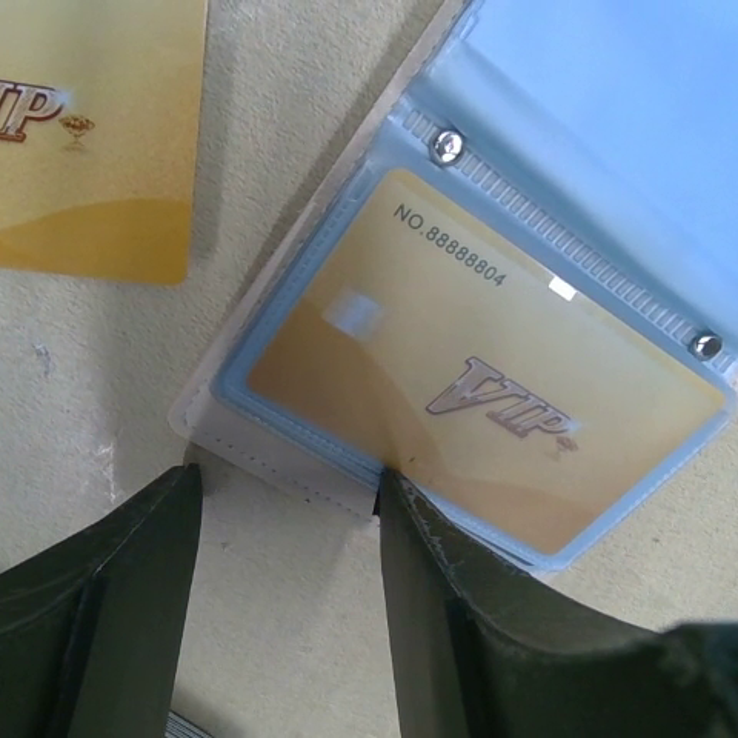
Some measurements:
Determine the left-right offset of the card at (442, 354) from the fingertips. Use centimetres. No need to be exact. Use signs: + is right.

3

